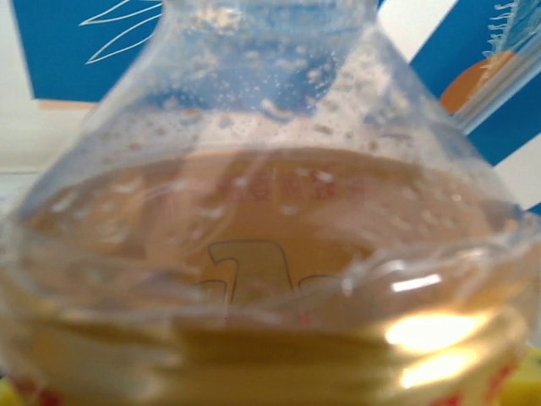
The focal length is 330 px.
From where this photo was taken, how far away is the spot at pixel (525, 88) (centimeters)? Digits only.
65.5
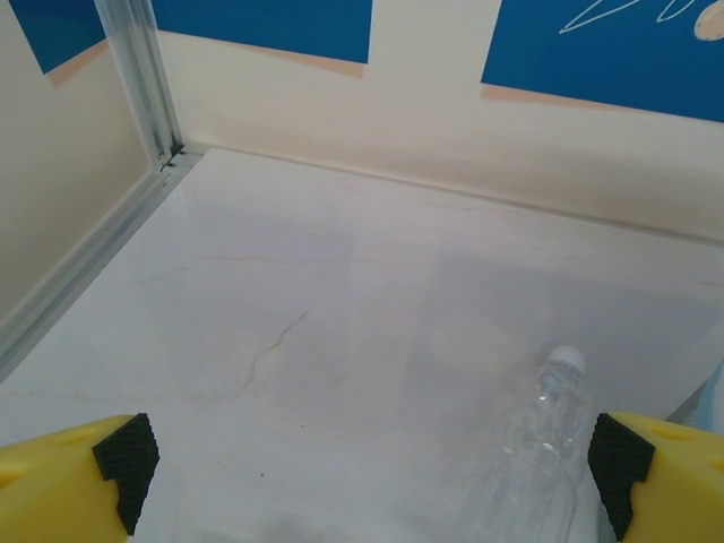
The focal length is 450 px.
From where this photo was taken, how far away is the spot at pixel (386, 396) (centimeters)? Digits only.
35.5
